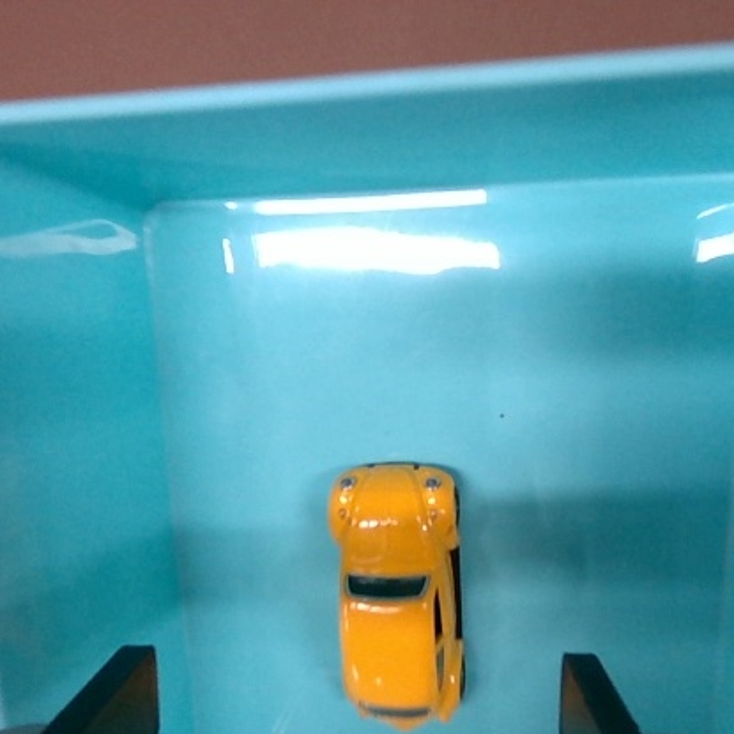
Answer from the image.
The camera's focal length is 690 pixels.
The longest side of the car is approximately 9.9cm.
